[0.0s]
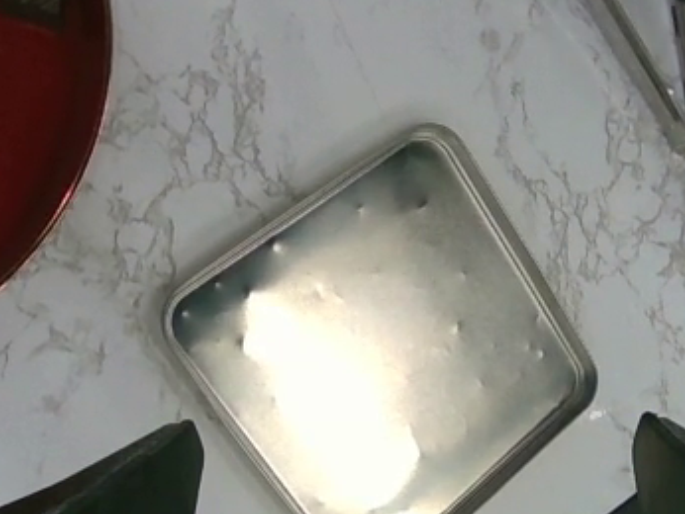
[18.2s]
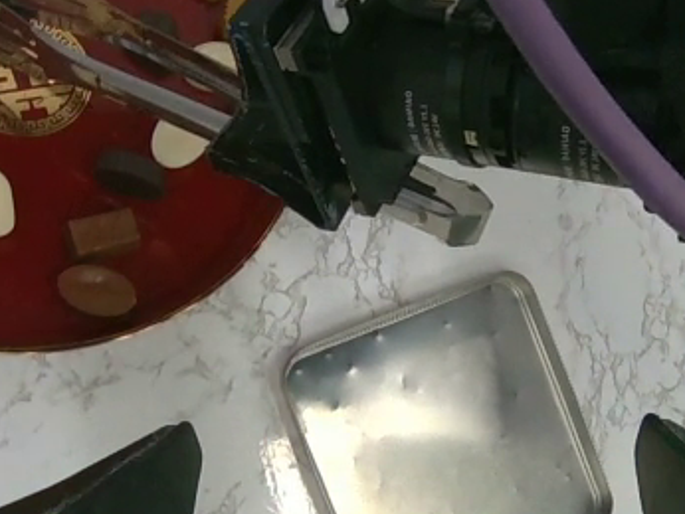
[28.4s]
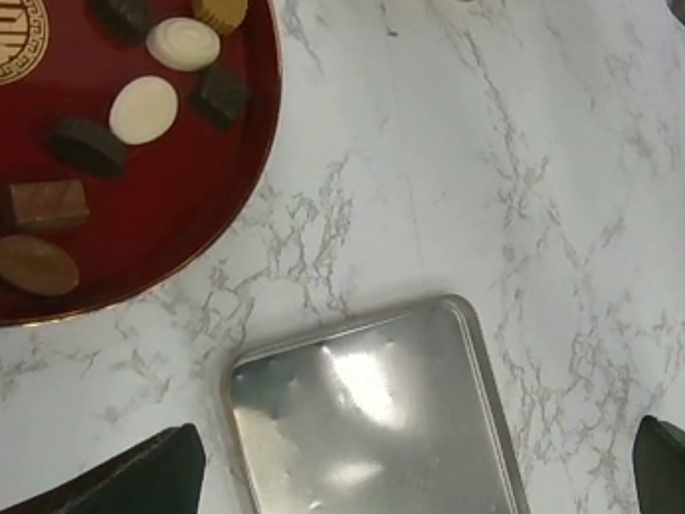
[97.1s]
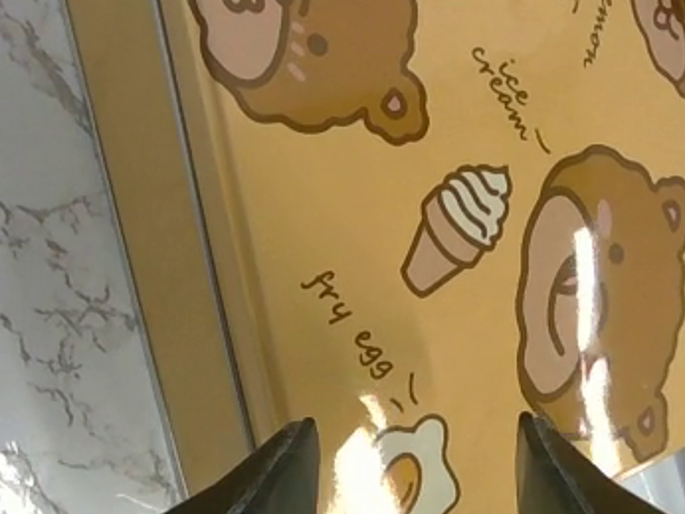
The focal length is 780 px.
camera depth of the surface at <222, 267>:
16 cm
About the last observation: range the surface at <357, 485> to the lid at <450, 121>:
9 cm
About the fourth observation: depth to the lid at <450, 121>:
19 cm
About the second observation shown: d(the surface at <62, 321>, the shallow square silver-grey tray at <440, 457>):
23 cm
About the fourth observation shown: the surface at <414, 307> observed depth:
18 cm
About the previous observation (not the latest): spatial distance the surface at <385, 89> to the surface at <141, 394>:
25 cm
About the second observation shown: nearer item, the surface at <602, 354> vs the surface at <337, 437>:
the surface at <337, 437>
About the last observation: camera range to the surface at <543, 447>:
12 cm
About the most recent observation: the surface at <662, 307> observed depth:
23 cm
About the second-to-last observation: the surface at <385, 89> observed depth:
52 cm
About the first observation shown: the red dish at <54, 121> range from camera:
36 cm
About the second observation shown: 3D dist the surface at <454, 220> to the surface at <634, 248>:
28 cm
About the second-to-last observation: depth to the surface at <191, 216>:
42 cm
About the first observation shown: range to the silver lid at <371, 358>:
40 cm
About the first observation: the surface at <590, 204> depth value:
45 cm
